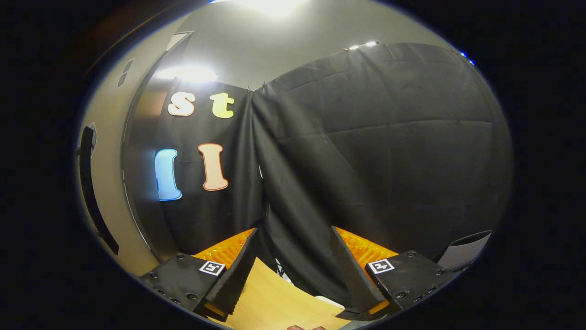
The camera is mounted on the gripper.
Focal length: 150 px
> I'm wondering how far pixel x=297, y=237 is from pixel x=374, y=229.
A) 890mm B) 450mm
B)
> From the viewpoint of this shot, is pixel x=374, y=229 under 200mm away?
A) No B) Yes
A)
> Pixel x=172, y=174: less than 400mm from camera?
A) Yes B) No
B)
